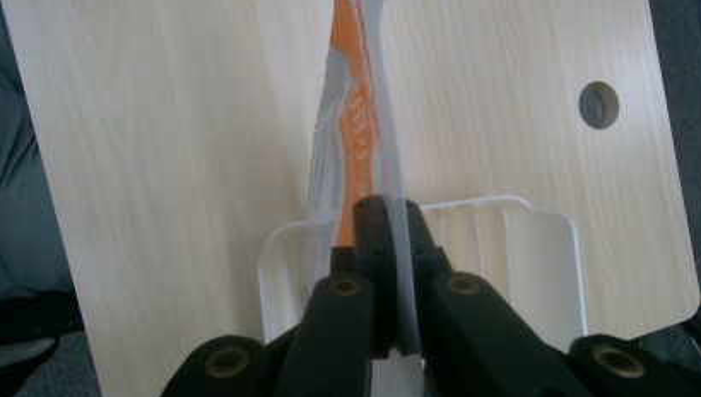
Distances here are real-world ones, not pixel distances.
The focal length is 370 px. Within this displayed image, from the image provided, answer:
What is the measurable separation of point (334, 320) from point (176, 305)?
0.29 m

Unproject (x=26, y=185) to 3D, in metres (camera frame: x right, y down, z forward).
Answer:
(-0.302, -0.012, 0.342)

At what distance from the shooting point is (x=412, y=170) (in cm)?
34.7

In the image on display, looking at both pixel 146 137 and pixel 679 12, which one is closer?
pixel 146 137

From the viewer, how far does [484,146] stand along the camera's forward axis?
0.36 m

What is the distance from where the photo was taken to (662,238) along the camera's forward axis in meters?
0.40

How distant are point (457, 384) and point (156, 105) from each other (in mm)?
322

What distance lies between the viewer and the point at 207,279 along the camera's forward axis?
1.028ft

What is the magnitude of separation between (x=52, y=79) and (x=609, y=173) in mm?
522

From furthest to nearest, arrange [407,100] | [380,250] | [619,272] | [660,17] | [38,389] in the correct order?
1. [660,17]
2. [38,389]
3. [619,272]
4. [407,100]
5. [380,250]

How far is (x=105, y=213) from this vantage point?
299mm

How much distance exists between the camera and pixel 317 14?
33.1cm

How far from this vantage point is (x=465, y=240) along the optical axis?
346 millimetres

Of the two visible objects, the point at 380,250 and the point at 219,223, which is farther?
the point at 219,223

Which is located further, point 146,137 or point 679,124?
point 679,124

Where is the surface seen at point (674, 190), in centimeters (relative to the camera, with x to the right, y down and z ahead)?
(35.4, -0.8, 40.5)

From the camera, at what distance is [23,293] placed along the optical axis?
0.38m

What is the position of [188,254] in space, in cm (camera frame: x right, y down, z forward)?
(-13.6, 4.7, 31.1)

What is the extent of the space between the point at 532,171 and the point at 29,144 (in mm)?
498

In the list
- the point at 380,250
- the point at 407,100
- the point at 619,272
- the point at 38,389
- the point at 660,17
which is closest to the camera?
the point at 380,250

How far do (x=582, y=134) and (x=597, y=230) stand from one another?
10.1 cm

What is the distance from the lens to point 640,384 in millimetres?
51
